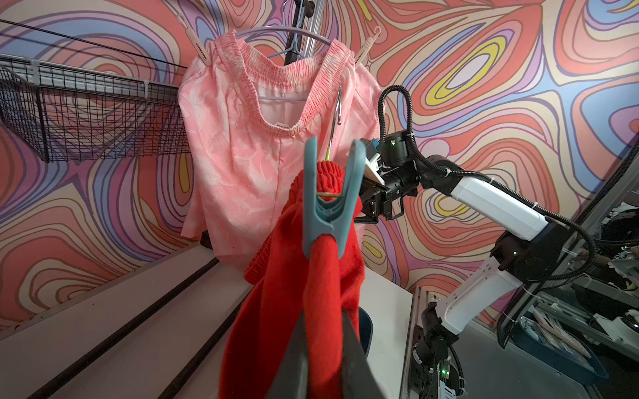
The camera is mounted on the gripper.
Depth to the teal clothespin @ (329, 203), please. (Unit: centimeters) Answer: Its depth is about 9 centimeters.
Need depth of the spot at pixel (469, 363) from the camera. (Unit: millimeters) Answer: It's 656 millimeters away.
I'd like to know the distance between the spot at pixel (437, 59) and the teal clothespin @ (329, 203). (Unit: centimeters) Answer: I get 82 centimeters.
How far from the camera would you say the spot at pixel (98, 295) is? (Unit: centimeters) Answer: 53 centimeters or so.
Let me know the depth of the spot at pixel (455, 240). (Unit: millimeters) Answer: It's 800 millimeters away.
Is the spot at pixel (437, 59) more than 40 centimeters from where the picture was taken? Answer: yes
